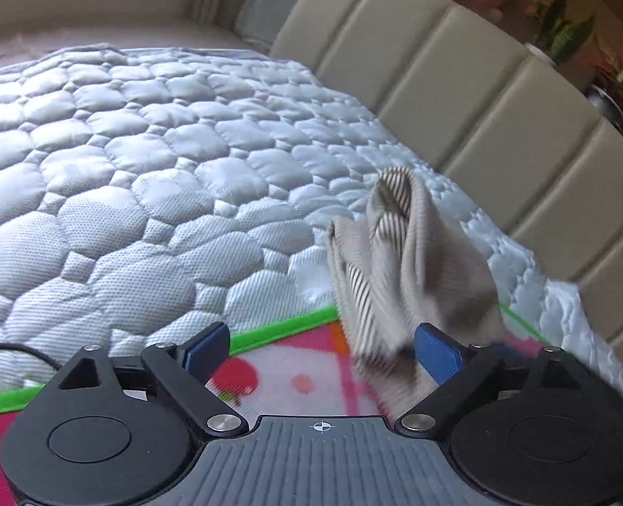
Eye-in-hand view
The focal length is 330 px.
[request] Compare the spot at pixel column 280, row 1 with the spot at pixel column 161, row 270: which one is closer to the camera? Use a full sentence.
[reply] Measured from the camera, the closer of the spot at pixel column 280, row 1 and the spot at pixel column 161, row 270 is the spot at pixel column 161, row 270.
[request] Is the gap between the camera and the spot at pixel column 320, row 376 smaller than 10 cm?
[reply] No.
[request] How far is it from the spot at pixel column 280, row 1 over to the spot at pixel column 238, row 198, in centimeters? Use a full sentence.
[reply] Going straight from the spot at pixel column 280, row 1 to the spot at pixel column 238, row 198 covers 119.7 cm.
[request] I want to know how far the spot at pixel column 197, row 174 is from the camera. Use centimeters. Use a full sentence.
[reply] The spot at pixel column 197, row 174 is at a depth of 30.3 cm.
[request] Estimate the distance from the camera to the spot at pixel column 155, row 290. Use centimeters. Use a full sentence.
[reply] Measured from the camera, the spot at pixel column 155, row 290 is 20.4 cm away.
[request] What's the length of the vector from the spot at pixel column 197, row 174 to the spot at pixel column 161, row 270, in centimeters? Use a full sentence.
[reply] The spot at pixel column 197, row 174 and the spot at pixel column 161, row 270 are 12.4 cm apart.
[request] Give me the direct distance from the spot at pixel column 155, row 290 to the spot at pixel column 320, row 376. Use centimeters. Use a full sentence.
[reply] From the spot at pixel column 155, row 290 to the spot at pixel column 320, row 376 it is 12.5 cm.
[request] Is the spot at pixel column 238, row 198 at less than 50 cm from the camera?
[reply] Yes.
